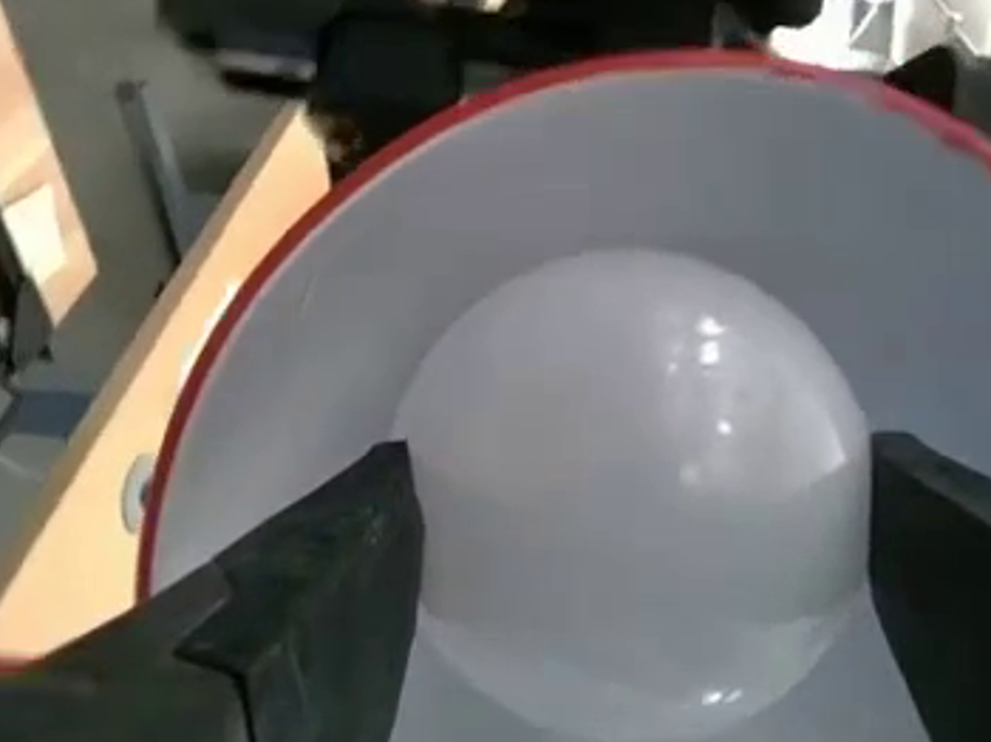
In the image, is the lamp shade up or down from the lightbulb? Up
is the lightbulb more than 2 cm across Yes
